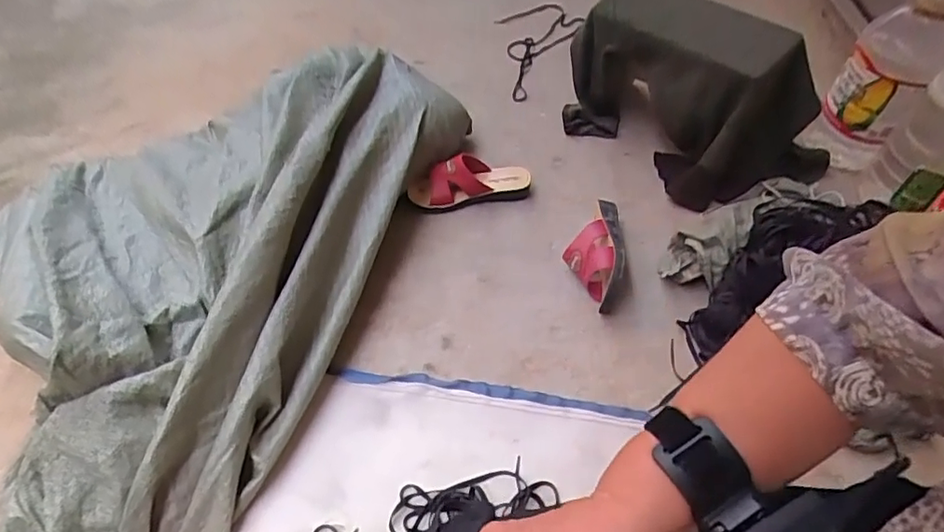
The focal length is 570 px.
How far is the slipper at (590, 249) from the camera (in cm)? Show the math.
Edges: (599, 199), (604, 313)
Actual span parallel to the image plane ≈ 19.2 cm
Apparent span = √((604 - 599)² + (313 - 199)²) = 114 px
Distance from the camera = focal length × actual span / apparent span = 570 × 19.2 / 114 = 96.0 cm
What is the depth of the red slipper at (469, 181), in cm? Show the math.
Edges: (406, 192), (530, 172)
Actual span parallel to the image plane ≈ 23.8 cm
Apparent span = √((530 - 406)² + (192 - 172)²) = 126 px
Distance from the camera = focal length × actual span / apparent span = 570 × 23.8 / 126 = 107.7 cm
